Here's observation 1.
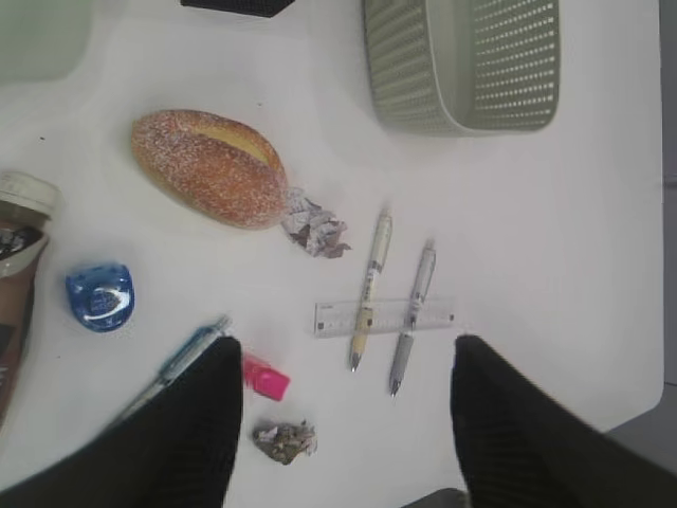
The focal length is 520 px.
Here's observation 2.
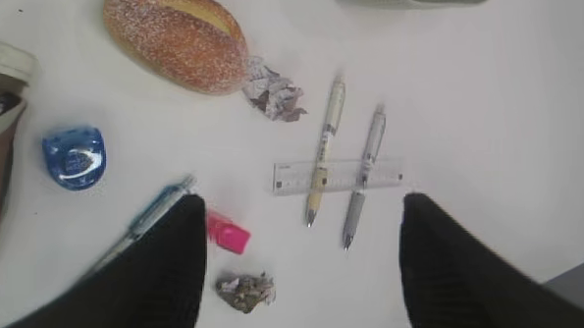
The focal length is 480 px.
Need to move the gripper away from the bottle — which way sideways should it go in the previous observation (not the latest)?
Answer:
Right
